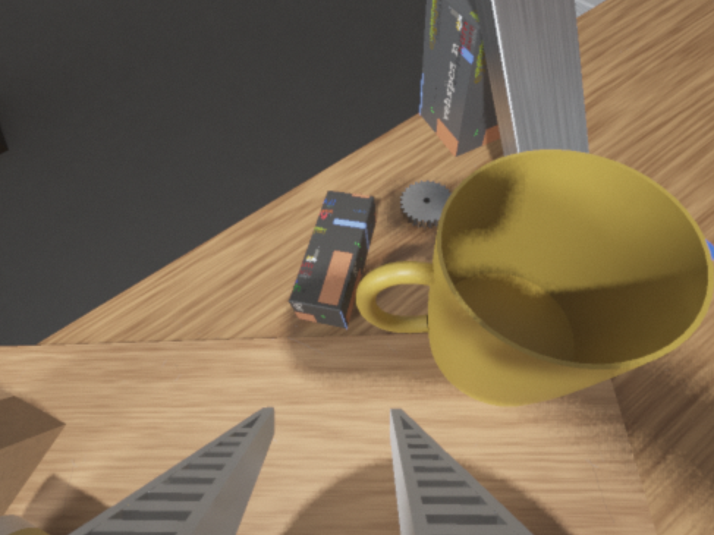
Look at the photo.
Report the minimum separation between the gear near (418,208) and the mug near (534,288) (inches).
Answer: About 1.9 inches.
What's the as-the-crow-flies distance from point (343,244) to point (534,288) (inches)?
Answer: About 5.0 inches.
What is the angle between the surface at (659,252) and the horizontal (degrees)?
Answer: About 89°.
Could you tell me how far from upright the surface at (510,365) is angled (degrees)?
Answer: About 0°.
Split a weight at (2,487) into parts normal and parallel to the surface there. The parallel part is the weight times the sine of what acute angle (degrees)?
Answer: About 90°.
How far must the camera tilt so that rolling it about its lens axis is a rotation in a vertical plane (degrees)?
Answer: About 60°.
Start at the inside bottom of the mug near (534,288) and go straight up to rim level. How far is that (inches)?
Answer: About 3.9 inches.
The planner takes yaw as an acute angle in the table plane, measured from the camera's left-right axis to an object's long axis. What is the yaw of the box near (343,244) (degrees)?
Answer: About 76°.
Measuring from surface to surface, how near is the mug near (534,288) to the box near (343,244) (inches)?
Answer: About 0.8 inches.
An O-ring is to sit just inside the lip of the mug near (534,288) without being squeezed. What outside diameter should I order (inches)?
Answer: About 3.6 inches.
